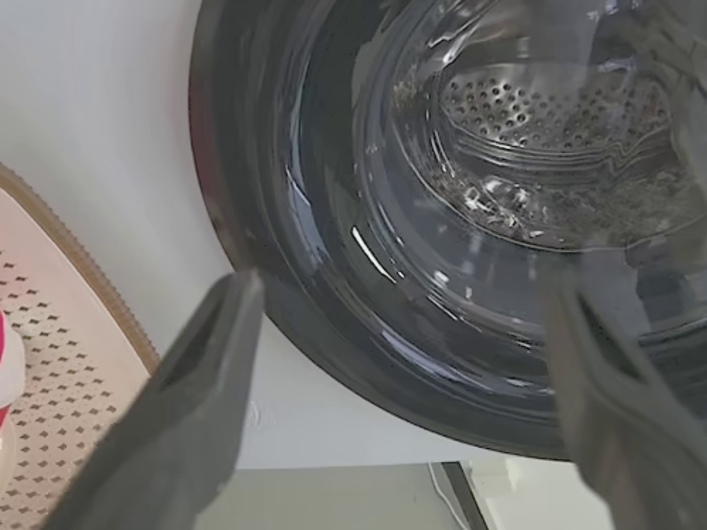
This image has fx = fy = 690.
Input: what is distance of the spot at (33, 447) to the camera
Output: Approximately 65.8 centimetres.
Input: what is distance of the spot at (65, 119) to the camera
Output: Approximately 56.0 centimetres.
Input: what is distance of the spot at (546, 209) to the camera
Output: Approximately 55.9 centimetres.
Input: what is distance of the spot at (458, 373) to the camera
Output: Approximately 60.8 centimetres.
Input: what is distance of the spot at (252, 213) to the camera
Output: Approximately 54.9 centimetres.
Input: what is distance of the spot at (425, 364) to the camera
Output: Approximately 60.6 centimetres.
